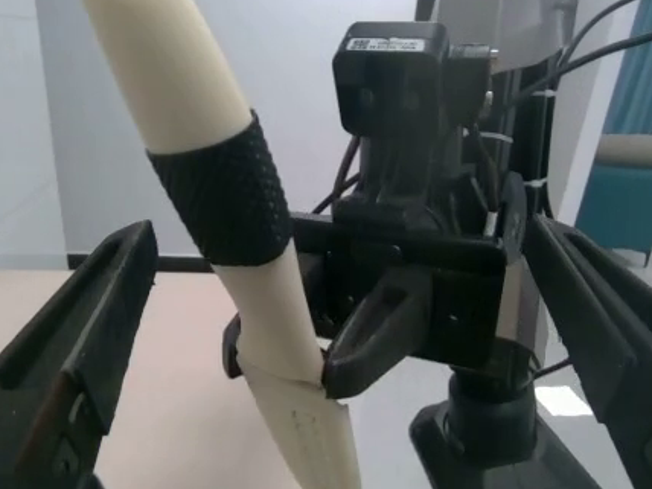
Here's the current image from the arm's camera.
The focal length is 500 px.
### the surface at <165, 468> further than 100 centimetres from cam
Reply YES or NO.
NO

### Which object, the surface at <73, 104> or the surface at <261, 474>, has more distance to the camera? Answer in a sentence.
Measured from the camera, the farther of the surface at <73, 104> and the surface at <261, 474> is the surface at <73, 104>.

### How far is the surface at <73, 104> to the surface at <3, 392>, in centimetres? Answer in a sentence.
As the crow flies, the surface at <73, 104> to the surface at <3, 392> is 163.8 centimetres.

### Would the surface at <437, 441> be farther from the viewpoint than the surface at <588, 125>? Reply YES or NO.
NO

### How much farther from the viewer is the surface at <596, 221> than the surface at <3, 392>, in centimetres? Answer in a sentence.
The surface at <596, 221> sits deeper in the scene than the surface at <3, 392>, by 282.5 centimetres.

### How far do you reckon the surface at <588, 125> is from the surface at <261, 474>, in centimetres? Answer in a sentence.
The real-world distance between the surface at <588, 125> and the surface at <261, 474> is approximately 260.5 centimetres.

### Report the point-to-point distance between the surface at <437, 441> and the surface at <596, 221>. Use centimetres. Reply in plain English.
Straight-line distance, the surface at <437, 441> to the surface at <596, 221>: 282.4 centimetres.

